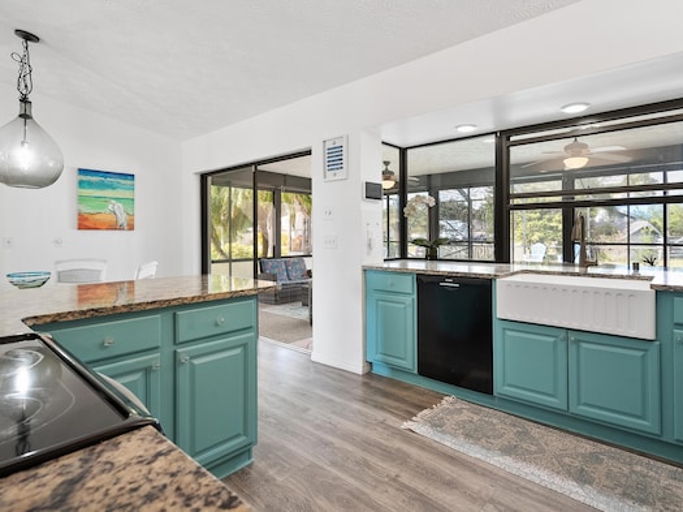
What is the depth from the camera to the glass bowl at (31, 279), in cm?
205.7
